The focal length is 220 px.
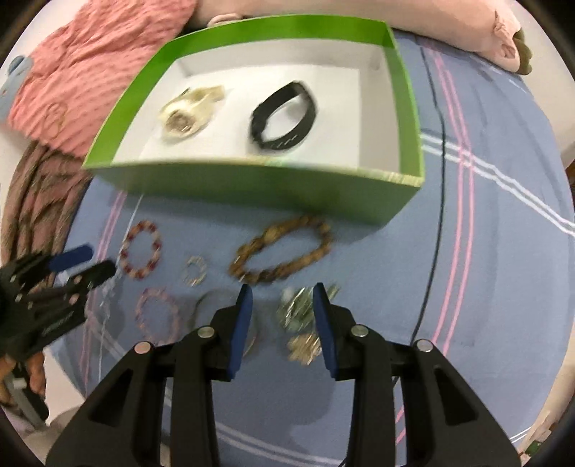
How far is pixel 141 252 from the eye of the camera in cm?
19.0

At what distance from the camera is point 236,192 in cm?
15.2

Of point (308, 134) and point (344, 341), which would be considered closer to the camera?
point (344, 341)

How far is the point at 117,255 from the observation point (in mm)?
196

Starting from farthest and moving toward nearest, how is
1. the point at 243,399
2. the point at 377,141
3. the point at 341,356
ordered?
the point at 377,141, the point at 243,399, the point at 341,356

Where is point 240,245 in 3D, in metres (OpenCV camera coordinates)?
(-0.034, 0.009, 0.173)

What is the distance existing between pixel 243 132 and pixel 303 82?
3.65 inches

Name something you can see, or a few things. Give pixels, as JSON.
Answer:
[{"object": "brown bead bracelet", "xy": [283, 252]}]

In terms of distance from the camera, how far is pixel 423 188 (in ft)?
0.520

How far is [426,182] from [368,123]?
7.5 centimetres

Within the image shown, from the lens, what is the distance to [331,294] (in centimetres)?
15.2

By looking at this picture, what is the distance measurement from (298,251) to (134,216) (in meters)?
0.181

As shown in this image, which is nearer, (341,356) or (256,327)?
(341,356)

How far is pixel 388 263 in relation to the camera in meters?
0.151

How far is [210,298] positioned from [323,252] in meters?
0.097

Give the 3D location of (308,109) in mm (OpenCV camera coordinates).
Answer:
(21, -105, 163)

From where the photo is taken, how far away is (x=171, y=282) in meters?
0.177

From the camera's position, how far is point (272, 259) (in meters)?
0.167
